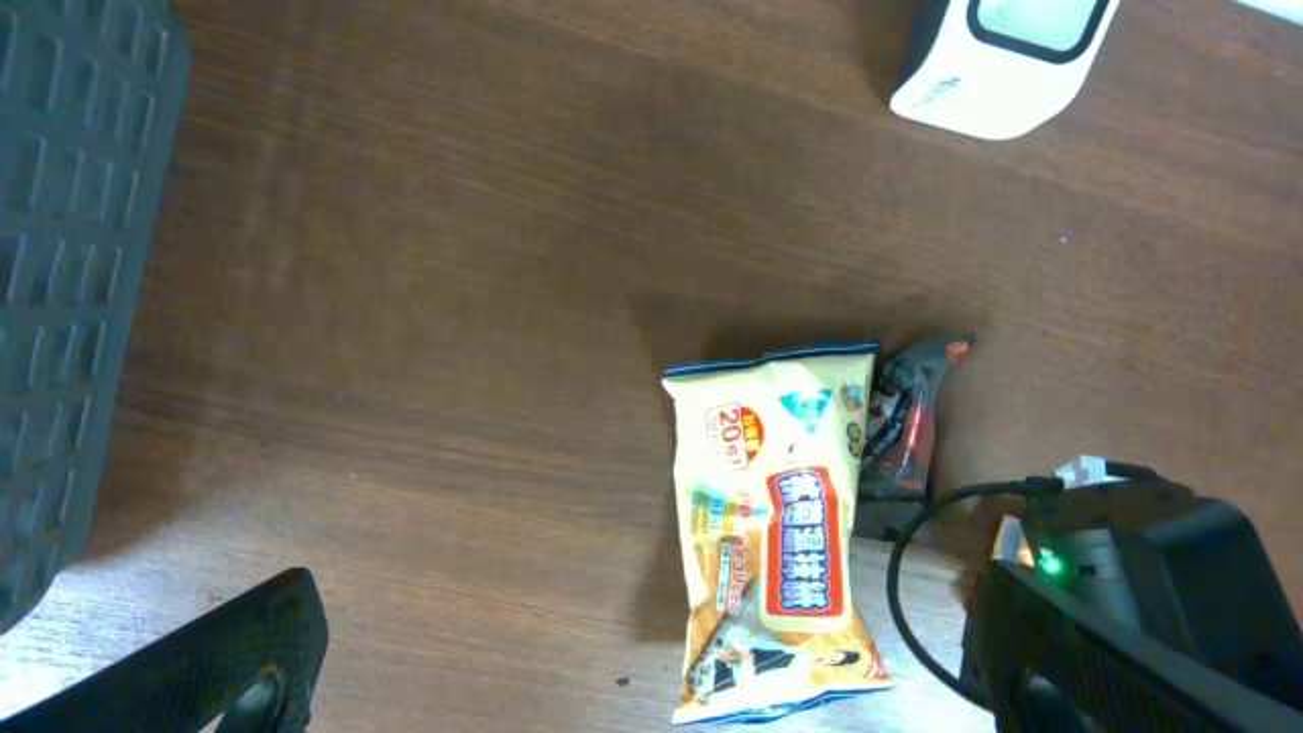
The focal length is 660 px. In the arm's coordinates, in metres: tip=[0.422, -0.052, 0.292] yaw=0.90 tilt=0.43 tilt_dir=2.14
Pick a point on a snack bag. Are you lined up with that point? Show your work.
Snack bag: pixel (780, 658)
Spot straight below the gripper: (576, 400)
Gap right in the image ≈ 0.109 m
Gap up in the image ≈ -0.136 m
Image right, in the arm's axes = (cos(yaw), sin(yaw)) = (cos(0.90), sin(0.90)) = (0.622, 0.783)
Image up, in the arm's axes = (-sin(yaw), cos(yaw)) = (-0.783, 0.622)
Move = gap right · image right + gap up · image up = 0.109 · (0.622, 0.783) + (-0.136) · (-0.783, 0.622) = (0.174, 0.001) m
Goal = tip + move = (0.422, -0.052) + (0.174, 0.001) = (0.596, -0.051) m
Length of the move = √(0.174² + 0.001²) = 0.174 m
Lined up (within 0.02 m)? 0.174 ≥ 0.02, so no
